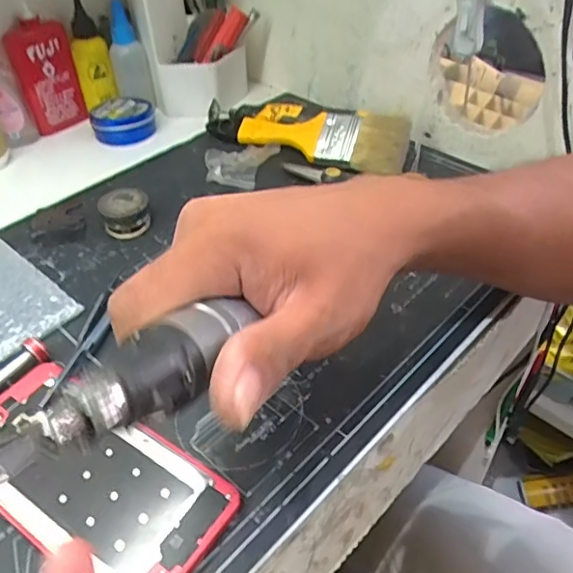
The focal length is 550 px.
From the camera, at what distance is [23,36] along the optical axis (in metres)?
0.496

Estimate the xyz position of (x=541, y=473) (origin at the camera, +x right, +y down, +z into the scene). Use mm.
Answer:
(455, 333, 986)

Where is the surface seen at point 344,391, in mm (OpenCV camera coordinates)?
(34, 61, 320)

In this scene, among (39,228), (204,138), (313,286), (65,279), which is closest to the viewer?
(313,286)

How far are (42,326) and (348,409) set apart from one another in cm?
20.1

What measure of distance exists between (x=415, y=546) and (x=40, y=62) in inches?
23.35

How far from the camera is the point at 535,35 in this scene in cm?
39.8

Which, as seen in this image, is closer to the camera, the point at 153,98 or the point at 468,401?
the point at 468,401

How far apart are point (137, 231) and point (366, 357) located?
21.1cm

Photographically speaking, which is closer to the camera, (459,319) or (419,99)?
(459,319)

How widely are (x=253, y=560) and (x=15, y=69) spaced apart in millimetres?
471

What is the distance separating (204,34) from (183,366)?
0.466 m

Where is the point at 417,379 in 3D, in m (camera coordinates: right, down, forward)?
(0.078, 0.055, 0.329)

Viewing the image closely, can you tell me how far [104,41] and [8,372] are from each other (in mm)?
351

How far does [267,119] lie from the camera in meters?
0.523

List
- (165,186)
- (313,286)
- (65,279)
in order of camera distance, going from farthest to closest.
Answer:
1. (165,186)
2. (65,279)
3. (313,286)

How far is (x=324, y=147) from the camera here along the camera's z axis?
0.486 m

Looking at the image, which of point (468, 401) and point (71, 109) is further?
point (71, 109)

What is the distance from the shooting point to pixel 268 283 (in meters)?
0.208

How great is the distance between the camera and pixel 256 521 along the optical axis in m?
0.269

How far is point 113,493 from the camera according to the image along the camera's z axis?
0.271 meters

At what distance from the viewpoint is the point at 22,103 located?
0.520m

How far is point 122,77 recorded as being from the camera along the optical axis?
0.564 m
